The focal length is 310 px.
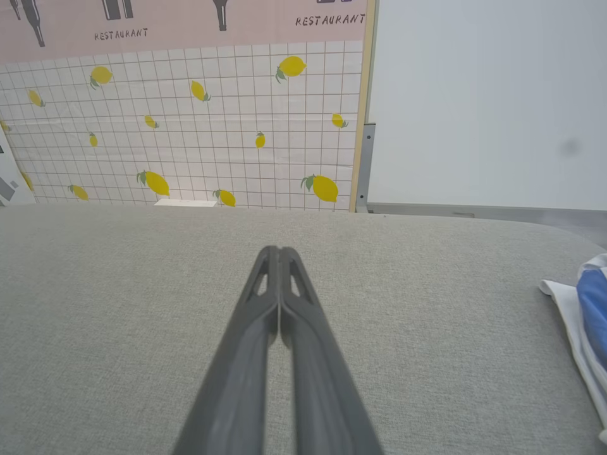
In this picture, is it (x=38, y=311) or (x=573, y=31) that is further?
(x=573, y=31)

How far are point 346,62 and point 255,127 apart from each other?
12.09 inches

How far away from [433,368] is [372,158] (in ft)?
3.107

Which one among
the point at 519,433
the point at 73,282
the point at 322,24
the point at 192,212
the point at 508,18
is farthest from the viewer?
the point at 508,18

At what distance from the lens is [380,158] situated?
1.131m

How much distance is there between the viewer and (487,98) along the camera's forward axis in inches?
39.92

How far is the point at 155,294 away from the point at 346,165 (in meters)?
0.758

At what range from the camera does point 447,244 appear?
1.415 feet

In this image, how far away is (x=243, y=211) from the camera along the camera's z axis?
510mm

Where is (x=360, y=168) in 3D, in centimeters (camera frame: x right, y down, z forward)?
(17.2, -18.0, 98.3)

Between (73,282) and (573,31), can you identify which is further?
(573,31)

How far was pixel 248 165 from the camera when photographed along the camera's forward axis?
39.26 inches

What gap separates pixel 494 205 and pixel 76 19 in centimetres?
147.6

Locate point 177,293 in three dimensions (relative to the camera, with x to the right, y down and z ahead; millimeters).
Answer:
(-134, 71, 324)

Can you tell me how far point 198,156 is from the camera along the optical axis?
3.272 feet

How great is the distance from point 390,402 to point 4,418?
11.73 inches

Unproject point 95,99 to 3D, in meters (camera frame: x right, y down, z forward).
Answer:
(-0.662, -0.412, 0.926)

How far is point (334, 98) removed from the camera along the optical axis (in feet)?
2.901

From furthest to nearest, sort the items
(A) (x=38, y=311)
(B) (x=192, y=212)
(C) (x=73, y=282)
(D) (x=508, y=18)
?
1. (D) (x=508, y=18)
2. (B) (x=192, y=212)
3. (C) (x=73, y=282)
4. (A) (x=38, y=311)

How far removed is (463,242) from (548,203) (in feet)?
3.179

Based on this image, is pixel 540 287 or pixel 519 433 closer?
pixel 519 433

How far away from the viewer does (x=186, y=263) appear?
1.217 feet

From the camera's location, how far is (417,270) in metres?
0.376
